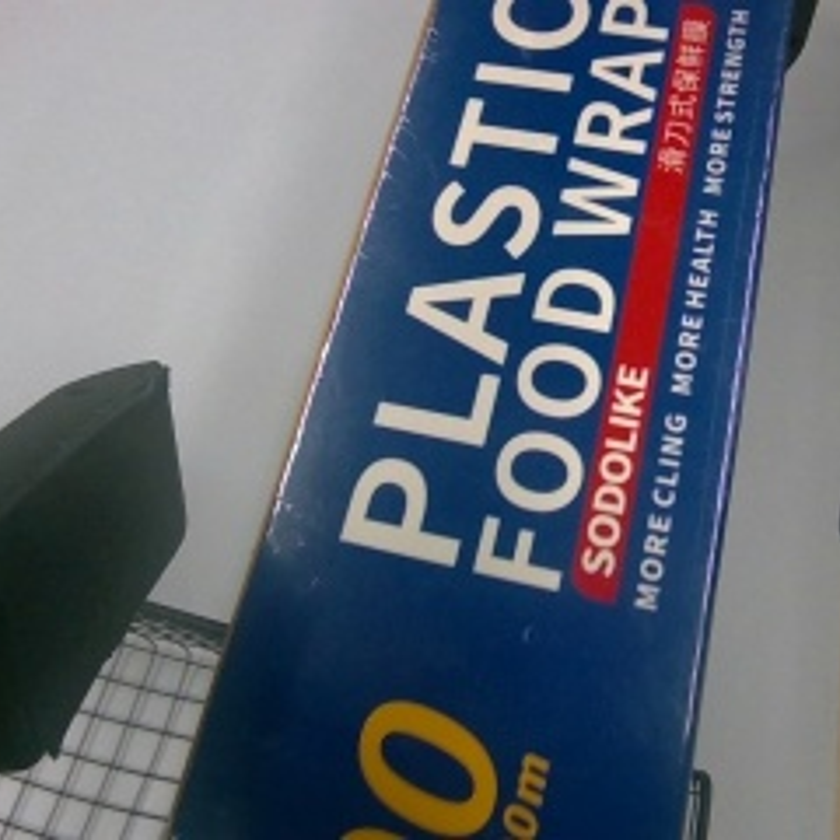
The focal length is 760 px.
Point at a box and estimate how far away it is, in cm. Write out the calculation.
Position in the image: (544, 439)
Edges: (312, 397), (728, 454)
Apparent size = √((728 - 312)² + (454 - 397)²) = 420 px
Real size ≈ 4.9 cm
Depth = focal length × real size / apparent size = 760 × 4.9 / 420 = 8.9 cm
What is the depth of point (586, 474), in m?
0.087
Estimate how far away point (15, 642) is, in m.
0.063
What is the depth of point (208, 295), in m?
0.341
